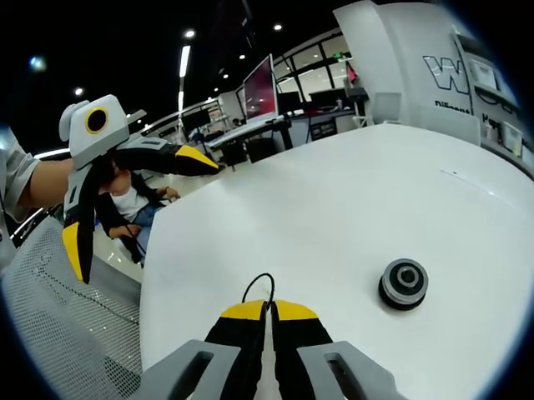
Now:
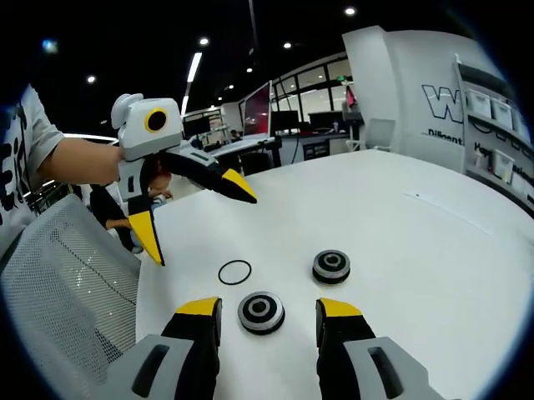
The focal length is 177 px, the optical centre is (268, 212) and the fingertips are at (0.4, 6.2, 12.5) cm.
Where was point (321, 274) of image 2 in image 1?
[392, 297]
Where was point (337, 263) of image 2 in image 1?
[414, 283]
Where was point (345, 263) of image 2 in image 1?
[423, 281]
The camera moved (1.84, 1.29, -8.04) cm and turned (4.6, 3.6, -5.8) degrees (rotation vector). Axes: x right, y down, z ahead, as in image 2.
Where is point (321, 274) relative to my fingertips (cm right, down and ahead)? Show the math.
In image 1: (392, 297)
Lens distortion: too large to triangulate
Depth ≈ 17.2 cm
Right of the camera ≈ 5.6 cm
Down from the camera ≈ 6.5 cm
From the fingertips = (right, down, depth) - fingertips = (5.6, 6.5, 17.2) - (0.4, 6.2, 12.5) = (5.2, 0.3, 4.7) cm
Between the fingers? no
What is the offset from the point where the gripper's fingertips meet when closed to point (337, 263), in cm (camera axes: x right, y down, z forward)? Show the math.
In image 1: (414, 283)
Lens distortion: too large to triangulate
Depth ≈ 17.4 cm
Right of the camera ≈ 7.4 cm
Down from the camera ≈ 5.5 cm
From the fingertips = (right, down, depth) - fingertips = (7.4, 5.5, 17.4) - (0.4, 6.2, 12.5) = (7.0, -0.7, 4.9) cm
Between the fingers? no
